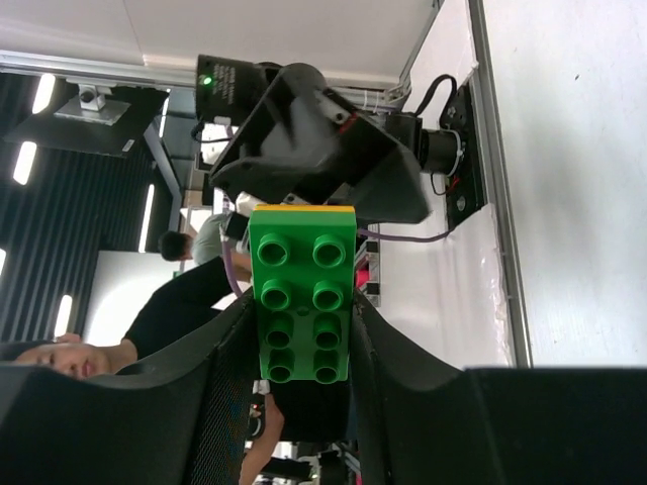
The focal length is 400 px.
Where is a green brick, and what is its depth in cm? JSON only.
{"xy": [301, 247], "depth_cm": 11.8}
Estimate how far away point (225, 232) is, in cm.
34.7
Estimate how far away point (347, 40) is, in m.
0.799
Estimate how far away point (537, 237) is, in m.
0.405
